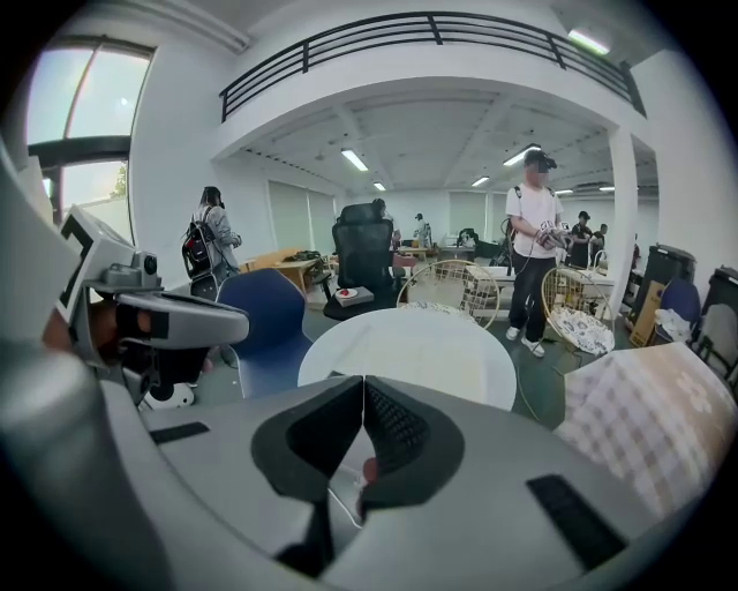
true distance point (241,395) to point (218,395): 218 mm.
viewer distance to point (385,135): 2350 mm.
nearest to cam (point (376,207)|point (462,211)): Point (376,207).
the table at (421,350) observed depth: 290 mm.
